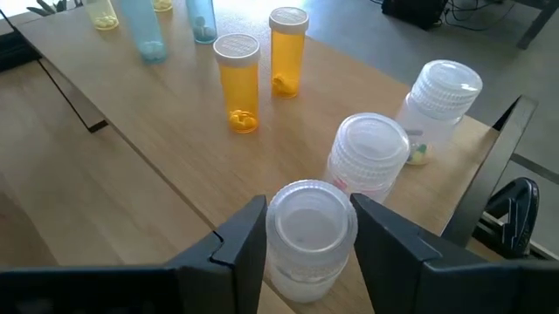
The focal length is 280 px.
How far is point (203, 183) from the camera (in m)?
0.17
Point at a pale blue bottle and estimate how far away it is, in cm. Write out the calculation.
Position in the image: (142, 23)
Endpoints: (131, 34), (159, 25)
Size in pixels = √((159 − 131)² + (34 − 25)²) = 29 px
Real size ≈ 2.4 cm
Depth = focal length × real size / size in pixels = 280 × 2.4 / 29 = 23.2 cm
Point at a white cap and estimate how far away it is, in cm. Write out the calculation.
Position in the image: (288, 17)
Endpoints: (269, 20), (308, 20)
Size in pixels = 308 − 269 = 39 px
Real size ≈ 2.5 cm
Depth = focal length × real size / size in pixels = 280 × 2.5 / 39 = 17.9 cm
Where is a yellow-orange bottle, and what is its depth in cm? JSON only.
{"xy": [236, 46], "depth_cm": 15.8}
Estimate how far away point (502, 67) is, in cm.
201.6
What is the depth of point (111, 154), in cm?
36.3
